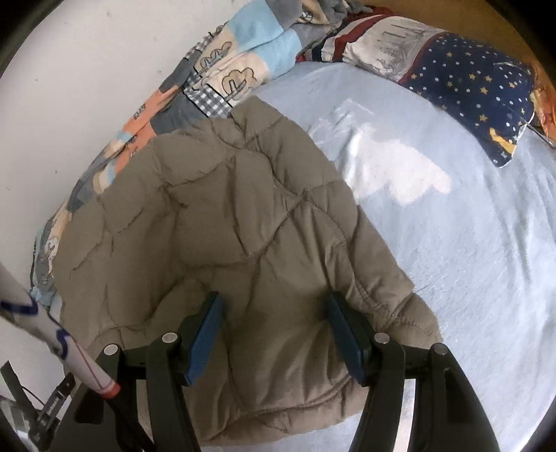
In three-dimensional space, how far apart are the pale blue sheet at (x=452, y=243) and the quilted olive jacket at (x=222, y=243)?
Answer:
20 centimetres.
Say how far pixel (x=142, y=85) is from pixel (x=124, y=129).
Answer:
39 centimetres.
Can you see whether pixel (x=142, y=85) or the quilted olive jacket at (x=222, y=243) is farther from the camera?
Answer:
Pixel (x=142, y=85).
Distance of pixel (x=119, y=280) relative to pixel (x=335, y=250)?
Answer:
17 centimetres.
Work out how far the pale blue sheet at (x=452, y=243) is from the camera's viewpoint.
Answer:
15 centimetres.
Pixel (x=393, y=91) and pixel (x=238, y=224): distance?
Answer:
39 centimetres.
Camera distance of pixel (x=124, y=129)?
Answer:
47 centimetres.
